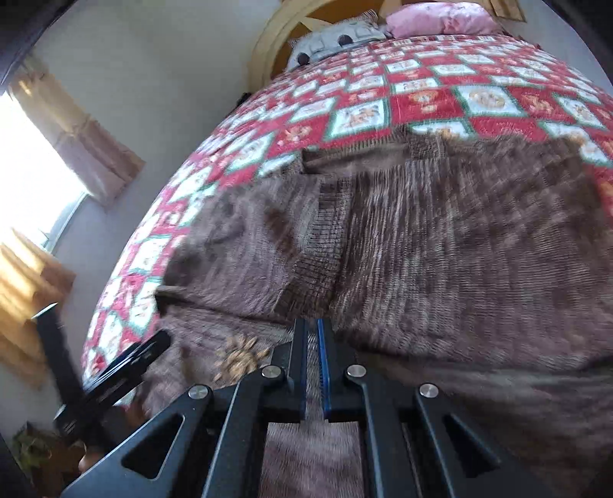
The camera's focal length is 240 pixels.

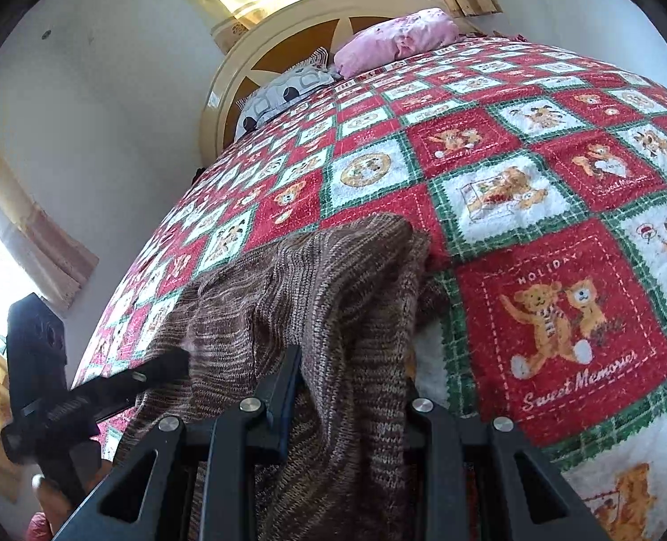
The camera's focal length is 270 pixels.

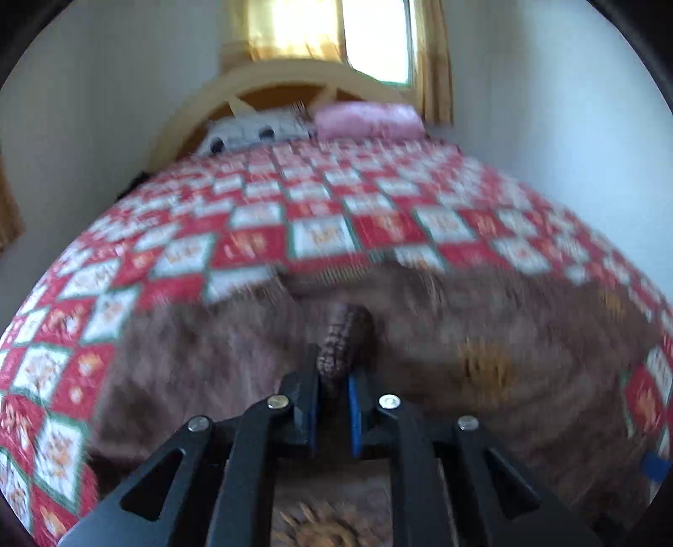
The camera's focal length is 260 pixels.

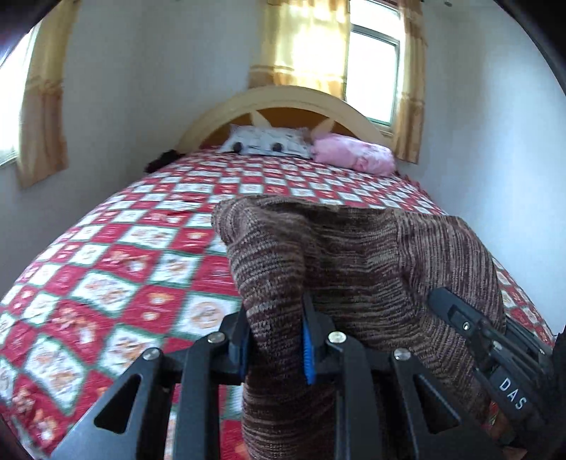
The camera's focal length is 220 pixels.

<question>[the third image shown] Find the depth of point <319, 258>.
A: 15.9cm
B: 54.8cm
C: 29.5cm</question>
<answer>C: 29.5cm</answer>
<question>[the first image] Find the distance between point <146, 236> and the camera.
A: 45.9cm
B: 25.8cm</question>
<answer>A: 45.9cm</answer>
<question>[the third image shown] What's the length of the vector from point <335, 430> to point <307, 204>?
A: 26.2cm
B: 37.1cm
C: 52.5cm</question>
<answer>B: 37.1cm</answer>
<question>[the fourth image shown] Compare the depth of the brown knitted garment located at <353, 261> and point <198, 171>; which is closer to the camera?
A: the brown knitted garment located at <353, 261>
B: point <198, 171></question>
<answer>A: the brown knitted garment located at <353, 261></answer>
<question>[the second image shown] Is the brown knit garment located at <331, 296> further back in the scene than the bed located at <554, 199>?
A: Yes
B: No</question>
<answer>B: No</answer>
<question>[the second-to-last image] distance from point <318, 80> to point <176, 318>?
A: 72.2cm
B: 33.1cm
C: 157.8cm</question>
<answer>C: 157.8cm</answer>
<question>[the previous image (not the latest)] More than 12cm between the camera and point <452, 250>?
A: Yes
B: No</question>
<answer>A: Yes</answer>
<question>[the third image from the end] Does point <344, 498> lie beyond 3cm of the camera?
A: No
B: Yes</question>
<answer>B: Yes</answer>
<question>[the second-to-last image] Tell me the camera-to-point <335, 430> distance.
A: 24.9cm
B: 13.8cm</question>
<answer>B: 13.8cm</answer>
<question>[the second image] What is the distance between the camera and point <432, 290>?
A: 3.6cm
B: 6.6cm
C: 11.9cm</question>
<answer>C: 11.9cm</answer>
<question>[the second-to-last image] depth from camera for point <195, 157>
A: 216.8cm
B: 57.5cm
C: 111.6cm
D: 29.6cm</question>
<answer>C: 111.6cm</answer>
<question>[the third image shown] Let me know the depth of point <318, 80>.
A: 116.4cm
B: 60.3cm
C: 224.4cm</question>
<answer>A: 116.4cm</answer>
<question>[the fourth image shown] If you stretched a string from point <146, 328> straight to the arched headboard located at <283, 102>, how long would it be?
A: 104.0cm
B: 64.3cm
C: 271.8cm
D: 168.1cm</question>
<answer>D: 168.1cm</answer>
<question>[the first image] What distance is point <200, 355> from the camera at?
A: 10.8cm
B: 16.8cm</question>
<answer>B: 16.8cm</answer>
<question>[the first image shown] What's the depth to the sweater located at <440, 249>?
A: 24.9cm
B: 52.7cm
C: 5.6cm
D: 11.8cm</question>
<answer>D: 11.8cm</answer>
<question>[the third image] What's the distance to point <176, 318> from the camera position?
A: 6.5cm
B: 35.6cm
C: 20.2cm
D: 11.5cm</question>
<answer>C: 20.2cm</answer>
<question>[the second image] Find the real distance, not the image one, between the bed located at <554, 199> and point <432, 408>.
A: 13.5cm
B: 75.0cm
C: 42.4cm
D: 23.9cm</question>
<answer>A: 13.5cm</answer>
